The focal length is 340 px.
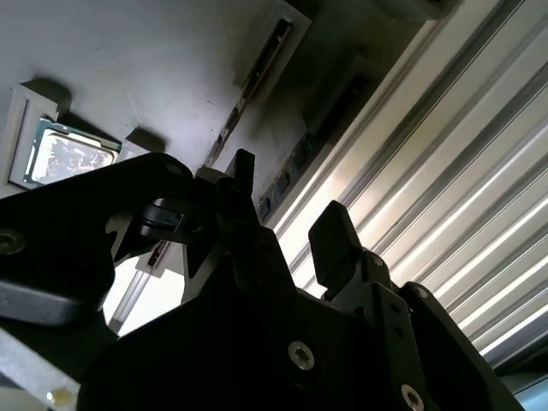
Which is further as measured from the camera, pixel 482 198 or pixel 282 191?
pixel 482 198

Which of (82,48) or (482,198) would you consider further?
(482,198)

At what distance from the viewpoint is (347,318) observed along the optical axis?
8.6 cm

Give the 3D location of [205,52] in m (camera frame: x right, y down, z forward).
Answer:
(-0.029, -0.066, 0.147)

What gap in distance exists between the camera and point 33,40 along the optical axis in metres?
0.143

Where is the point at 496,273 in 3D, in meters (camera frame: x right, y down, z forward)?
(0.147, 0.045, 0.220)

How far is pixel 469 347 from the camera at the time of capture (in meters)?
0.093

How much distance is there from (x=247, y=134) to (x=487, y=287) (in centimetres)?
19.1

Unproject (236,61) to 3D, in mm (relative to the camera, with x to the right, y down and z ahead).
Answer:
(-16, -63, 149)

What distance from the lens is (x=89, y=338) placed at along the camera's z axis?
64 millimetres

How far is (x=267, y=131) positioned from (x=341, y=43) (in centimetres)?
5.1

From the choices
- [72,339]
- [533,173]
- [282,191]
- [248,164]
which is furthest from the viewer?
[533,173]

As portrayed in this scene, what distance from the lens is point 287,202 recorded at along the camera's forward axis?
18.4 centimetres

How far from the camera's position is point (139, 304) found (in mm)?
229

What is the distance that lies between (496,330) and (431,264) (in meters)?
0.092

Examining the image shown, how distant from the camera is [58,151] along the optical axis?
0.157 metres

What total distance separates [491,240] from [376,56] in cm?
13.7

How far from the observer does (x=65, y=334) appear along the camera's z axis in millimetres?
62

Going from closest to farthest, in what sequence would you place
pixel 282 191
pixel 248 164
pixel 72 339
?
pixel 72 339 < pixel 248 164 < pixel 282 191

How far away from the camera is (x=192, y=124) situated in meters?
0.163

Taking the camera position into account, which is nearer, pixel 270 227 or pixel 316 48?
pixel 316 48

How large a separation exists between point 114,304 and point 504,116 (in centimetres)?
25.7

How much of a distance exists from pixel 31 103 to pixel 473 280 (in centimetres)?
26.8
